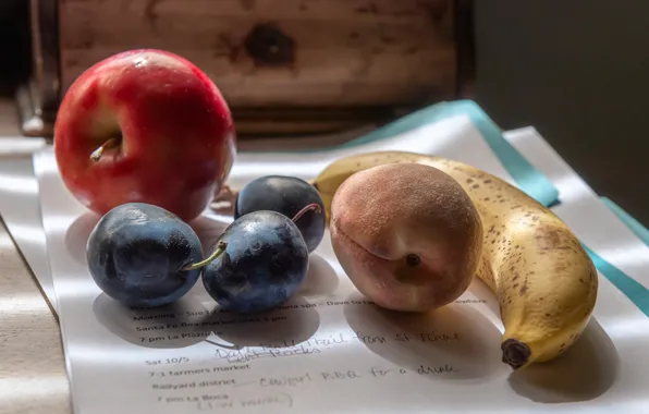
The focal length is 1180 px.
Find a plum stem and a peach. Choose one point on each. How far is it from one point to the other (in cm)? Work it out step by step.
Plum stem: pixel (210, 257), depth ≈ 45.8 cm
Peach: pixel (406, 235), depth ≈ 46.0 cm
Offset across the image ≈ 7.7 cm
Depth offset = 46.0 - 45.8 = 0.2 cm
Distance = √(offset across the image² + depth offset²) = √(7.7² + 0.2²) = 7.7 cm
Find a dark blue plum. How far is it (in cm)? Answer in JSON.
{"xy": [143, 255], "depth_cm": 45.2}
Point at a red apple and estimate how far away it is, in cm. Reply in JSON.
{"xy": [144, 134], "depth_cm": 51.8}
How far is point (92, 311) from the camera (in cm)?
46.6
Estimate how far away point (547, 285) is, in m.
0.451
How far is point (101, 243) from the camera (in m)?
0.459
